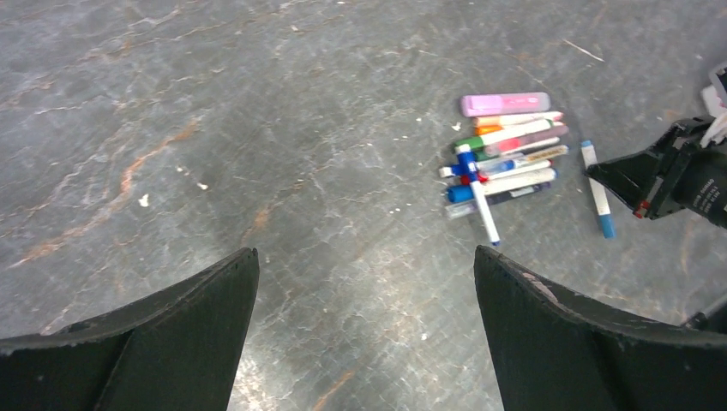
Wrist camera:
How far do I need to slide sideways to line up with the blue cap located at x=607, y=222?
Right: 29.8 cm
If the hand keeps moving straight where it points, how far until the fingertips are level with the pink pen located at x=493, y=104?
Approx. 26.3 cm
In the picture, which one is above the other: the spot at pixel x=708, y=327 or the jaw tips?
The jaw tips
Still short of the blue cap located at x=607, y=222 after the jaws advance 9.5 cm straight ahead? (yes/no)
Yes
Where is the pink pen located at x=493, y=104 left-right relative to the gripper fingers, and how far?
Right: 14.0 cm
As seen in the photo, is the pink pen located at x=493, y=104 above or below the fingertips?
Above
